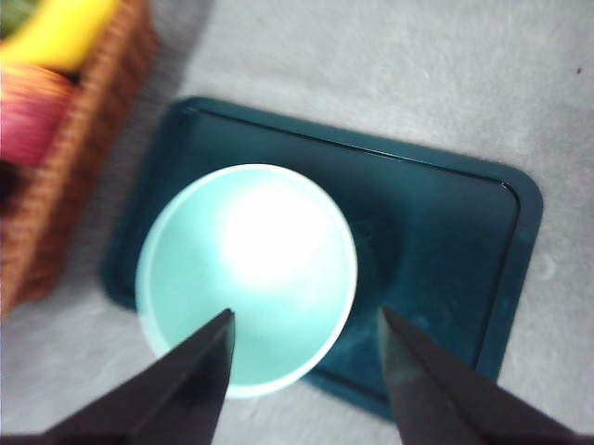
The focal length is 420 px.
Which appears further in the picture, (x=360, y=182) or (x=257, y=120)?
(x=257, y=120)

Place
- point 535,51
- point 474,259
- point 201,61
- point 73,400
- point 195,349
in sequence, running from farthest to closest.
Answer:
point 201,61
point 73,400
point 535,51
point 474,259
point 195,349

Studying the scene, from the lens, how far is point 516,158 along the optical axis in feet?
0.852

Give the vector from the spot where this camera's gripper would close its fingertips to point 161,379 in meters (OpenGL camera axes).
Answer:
(-0.029, -0.002, 0.040)

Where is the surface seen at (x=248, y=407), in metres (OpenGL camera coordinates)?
(-0.036, -0.119, -0.267)

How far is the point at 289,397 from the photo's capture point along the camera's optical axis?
26.2cm

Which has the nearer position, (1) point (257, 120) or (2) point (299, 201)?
(2) point (299, 201)

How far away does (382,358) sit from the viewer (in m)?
0.113

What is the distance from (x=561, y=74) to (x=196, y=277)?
0.263 meters

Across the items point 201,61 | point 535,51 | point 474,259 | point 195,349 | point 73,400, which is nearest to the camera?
point 195,349

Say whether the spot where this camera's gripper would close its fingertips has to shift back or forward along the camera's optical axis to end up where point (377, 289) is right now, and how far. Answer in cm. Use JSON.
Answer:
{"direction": "forward", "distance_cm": 13.7}

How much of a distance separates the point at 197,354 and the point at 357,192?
199mm

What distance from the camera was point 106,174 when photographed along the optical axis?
33.1cm

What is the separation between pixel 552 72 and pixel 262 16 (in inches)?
8.30

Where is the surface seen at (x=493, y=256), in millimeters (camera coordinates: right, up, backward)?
(111, -21, -247)

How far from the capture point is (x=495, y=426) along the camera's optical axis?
0.067m

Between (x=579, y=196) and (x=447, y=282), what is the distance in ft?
0.301

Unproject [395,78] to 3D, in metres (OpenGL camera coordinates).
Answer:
(0.063, 0.099, -0.290)

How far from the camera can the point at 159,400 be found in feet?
0.250

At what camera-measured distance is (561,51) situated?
26.7cm

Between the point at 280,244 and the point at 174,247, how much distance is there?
2.64 inches

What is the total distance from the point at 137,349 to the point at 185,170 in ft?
0.434

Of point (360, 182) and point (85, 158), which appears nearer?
point (360, 182)

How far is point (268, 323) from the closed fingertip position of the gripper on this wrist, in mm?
148

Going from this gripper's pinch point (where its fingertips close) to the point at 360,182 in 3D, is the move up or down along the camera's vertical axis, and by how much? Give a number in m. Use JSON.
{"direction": "up", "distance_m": 0.056}

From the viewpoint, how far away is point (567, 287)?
0.782 feet

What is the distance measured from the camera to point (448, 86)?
280mm
